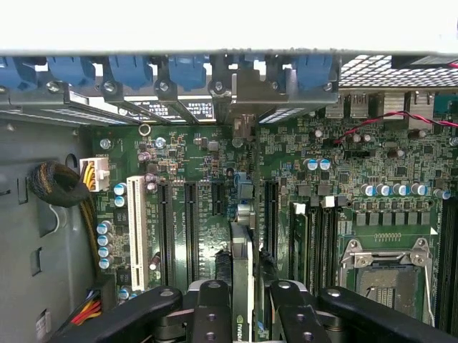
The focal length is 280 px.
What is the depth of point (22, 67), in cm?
9.3
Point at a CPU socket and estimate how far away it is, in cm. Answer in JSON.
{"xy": [383, 275], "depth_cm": 22.7}
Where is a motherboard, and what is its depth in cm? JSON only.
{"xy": [343, 179], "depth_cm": 21.9}
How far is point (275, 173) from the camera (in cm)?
21.8
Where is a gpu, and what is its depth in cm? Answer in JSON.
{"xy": [242, 300], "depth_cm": 13.7}
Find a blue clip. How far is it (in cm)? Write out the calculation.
Location: (129, 71)
Edges: (111, 72), (152, 72)
Span in pixels = 152 - 111 = 41 px
True span ~ 1.3 cm
Distance = focal length * true span / span in pixels = 280 * 1.3 / 41 = 8.9 cm
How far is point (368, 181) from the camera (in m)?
0.22
